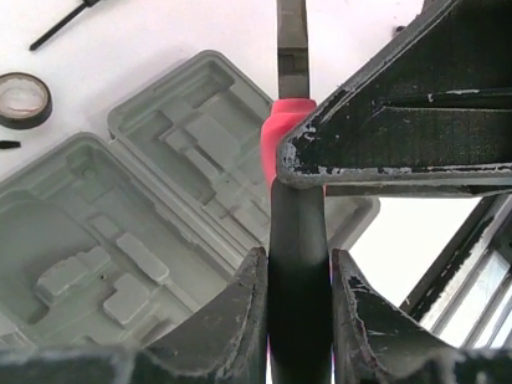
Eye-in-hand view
Which sideways direction is away from the grey case located at x=100, y=245 for the gripper, left or right?
right

The grey case located at x=100, y=245 is the destination. Which way should the pliers located at x=298, y=270 be pushed: left or right?
left

In the direction the gripper is pointing, would moving 6cm take the fingertips beyond the grey case located at x=100, y=245?
no

If someone dragged the grey case located at x=100, y=245 to the pliers located at x=298, y=270, would that drag bring the object closer to the camera or farther from it?
closer

